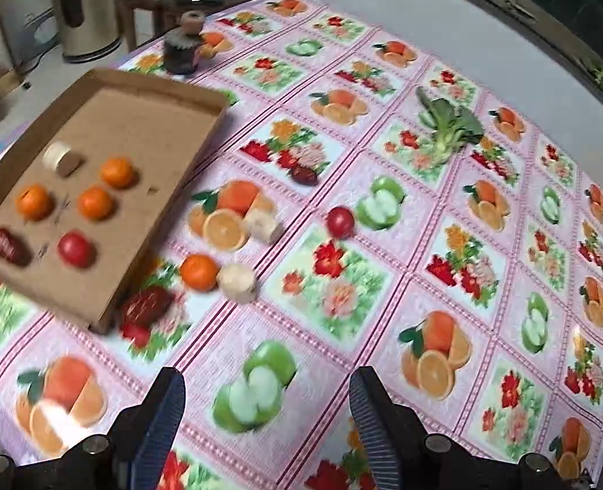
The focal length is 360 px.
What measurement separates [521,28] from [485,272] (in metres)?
1.134

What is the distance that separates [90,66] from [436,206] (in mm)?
2054

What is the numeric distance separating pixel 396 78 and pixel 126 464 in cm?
64.1

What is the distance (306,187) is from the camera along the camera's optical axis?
38.9 centimetres

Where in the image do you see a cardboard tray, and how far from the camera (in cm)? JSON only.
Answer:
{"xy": [144, 111], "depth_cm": 39.9}

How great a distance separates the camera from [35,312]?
25.1 centimetres

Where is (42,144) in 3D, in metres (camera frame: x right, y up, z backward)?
(-0.303, 0.131, -0.334)

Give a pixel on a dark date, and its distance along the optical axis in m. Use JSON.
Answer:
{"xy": [303, 174], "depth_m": 0.379}

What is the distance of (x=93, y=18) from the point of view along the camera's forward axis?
4.722 feet

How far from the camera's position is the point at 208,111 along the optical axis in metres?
0.413

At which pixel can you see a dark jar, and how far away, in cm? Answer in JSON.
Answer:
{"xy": [182, 47], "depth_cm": 41.6}

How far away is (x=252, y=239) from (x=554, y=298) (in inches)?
15.96

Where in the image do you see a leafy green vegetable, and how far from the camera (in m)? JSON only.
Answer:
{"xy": [447, 126], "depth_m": 0.479}

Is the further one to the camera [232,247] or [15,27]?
[15,27]

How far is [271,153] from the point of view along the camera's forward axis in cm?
40.7

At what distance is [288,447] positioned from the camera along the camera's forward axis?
250 mm

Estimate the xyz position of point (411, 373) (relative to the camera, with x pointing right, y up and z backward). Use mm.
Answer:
(104, -116, -306)

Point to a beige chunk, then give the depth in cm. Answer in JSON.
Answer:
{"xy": [62, 158], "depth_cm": 30.4}

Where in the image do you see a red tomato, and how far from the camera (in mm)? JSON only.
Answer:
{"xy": [75, 247], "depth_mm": 264}

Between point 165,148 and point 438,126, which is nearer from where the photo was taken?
point 165,148

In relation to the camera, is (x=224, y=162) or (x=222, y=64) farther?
(x=222, y=64)

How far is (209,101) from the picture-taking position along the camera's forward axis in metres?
0.399

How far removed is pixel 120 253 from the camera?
0.983ft
